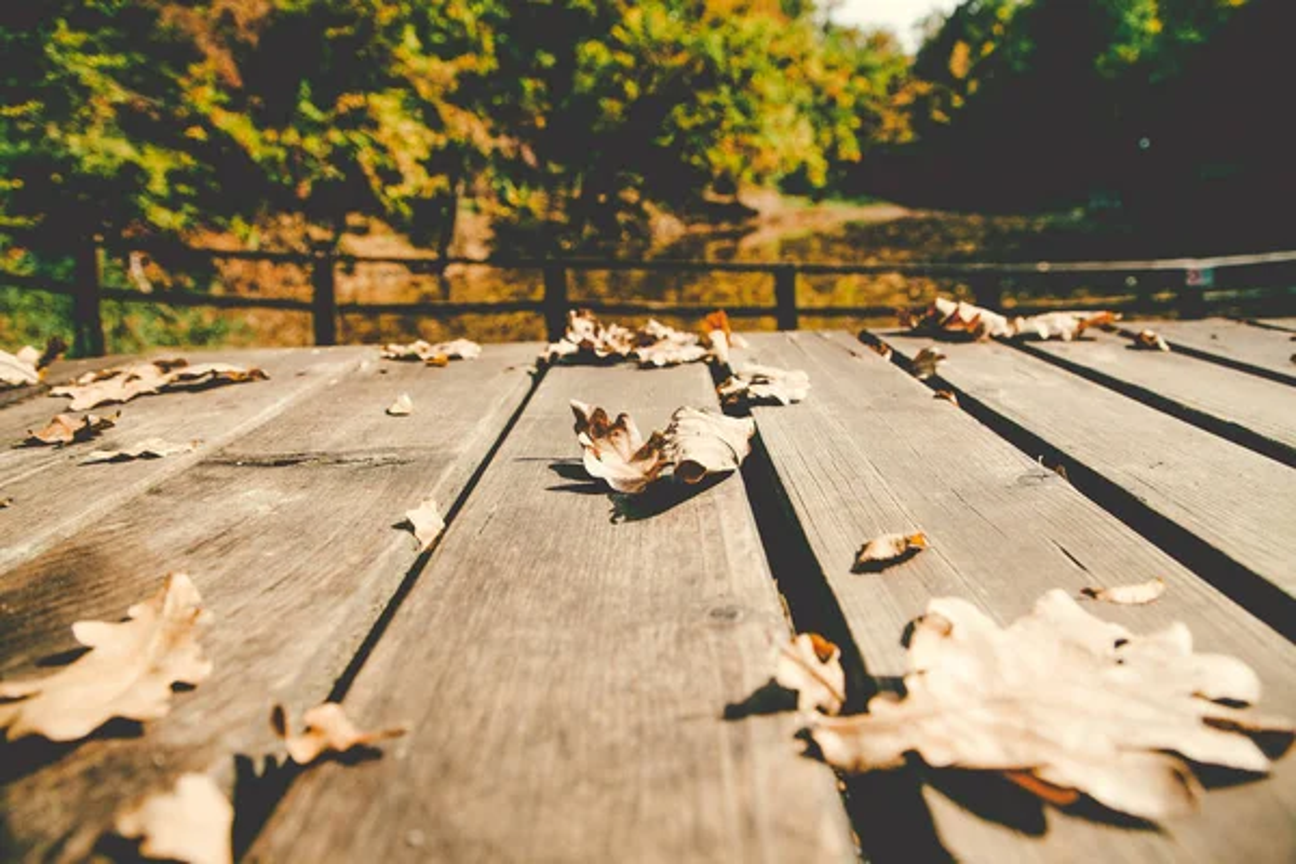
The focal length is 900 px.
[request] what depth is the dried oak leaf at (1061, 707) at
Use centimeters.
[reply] 25.6
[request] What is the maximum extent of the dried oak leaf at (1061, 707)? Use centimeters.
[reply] 13.5
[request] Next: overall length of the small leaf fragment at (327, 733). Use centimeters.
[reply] 3.5
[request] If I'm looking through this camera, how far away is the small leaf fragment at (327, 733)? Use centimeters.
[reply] 24.4
